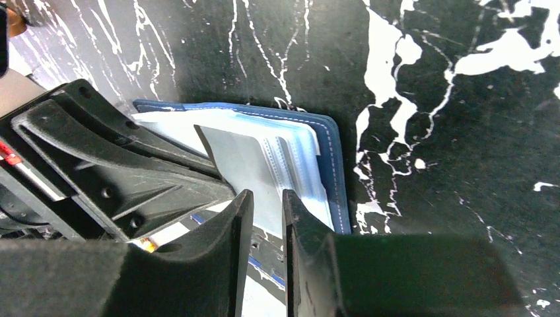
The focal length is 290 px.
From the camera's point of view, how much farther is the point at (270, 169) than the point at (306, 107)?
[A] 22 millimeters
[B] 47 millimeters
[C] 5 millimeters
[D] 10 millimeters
A
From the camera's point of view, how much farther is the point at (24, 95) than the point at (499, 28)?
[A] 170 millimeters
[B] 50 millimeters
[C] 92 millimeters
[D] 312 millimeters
C
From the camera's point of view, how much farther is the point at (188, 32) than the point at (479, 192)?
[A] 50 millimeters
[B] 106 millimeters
A
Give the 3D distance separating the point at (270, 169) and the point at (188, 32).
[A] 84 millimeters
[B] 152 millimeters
A
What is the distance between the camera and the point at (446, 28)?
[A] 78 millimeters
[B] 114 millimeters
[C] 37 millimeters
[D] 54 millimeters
A
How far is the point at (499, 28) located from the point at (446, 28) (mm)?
12 millimeters
